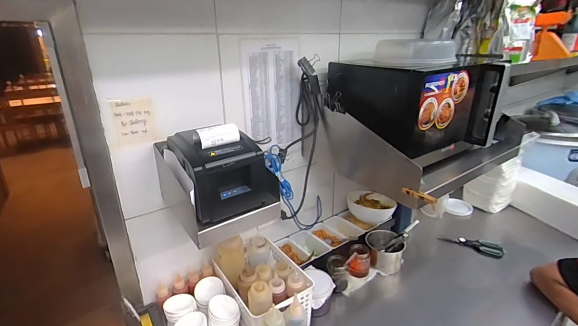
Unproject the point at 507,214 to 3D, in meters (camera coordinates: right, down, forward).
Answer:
(0.913, 0.215, 1.305)

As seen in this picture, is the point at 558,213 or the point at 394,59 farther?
the point at 558,213

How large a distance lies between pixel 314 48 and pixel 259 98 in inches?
8.49

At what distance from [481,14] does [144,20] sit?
1041 millimetres

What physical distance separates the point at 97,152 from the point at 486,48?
3.811ft

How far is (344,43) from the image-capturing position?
1.262 meters

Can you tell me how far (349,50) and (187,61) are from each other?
0.786 m

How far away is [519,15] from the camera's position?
110.1cm

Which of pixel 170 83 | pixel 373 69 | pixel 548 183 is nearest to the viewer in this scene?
pixel 170 83

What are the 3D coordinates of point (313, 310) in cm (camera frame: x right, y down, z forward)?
(6.3, 38.6, 80.9)

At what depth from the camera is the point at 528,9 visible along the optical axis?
1079mm

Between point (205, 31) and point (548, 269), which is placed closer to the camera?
point (205, 31)

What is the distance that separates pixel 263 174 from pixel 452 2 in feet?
2.990

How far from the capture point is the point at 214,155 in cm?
53.9

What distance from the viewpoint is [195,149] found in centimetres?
54.2

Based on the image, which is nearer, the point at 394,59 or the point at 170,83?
the point at 170,83

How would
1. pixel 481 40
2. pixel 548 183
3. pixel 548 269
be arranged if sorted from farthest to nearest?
pixel 548 183 > pixel 481 40 > pixel 548 269

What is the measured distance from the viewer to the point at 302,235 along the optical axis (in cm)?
105.7

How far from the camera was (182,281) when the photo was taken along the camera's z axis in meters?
0.817

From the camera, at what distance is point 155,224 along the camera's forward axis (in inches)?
29.41

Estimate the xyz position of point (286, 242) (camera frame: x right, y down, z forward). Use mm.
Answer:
(-10, 266, 1025)

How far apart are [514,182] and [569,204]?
0.581ft

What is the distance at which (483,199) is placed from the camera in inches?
49.36
